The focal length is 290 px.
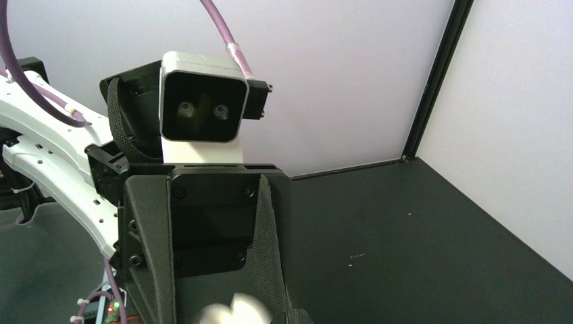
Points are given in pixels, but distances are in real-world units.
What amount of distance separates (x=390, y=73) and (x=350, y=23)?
0.192m

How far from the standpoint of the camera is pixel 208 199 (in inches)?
5.77

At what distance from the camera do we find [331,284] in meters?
0.528

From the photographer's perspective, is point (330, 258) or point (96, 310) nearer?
point (96, 310)

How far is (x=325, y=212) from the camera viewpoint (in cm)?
68.0

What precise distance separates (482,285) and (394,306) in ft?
0.615

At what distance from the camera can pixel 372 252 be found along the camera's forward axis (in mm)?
594

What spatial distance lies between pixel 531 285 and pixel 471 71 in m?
0.490

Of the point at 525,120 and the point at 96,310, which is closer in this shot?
the point at 96,310

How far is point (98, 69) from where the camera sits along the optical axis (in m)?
0.542

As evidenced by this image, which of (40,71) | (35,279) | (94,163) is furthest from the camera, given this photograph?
(35,279)

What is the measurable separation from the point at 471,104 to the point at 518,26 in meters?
0.186

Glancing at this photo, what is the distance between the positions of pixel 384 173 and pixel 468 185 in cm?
21.2

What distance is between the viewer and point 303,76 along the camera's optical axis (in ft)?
2.244

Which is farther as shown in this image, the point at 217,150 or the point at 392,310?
the point at 392,310

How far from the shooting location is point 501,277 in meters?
0.560

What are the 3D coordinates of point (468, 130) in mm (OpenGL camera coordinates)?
(476, 83, -746)

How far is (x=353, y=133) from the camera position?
834 mm

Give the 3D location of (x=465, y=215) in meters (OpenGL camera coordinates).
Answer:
(0.438, -0.127, -0.699)

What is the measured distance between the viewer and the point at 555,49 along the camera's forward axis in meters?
0.555

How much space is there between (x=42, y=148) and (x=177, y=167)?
0.340 meters

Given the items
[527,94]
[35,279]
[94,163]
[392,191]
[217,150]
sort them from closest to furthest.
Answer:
[217,150]
[94,163]
[35,279]
[527,94]
[392,191]

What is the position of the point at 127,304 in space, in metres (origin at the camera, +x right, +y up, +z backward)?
(-0.247, -0.224, -0.459)
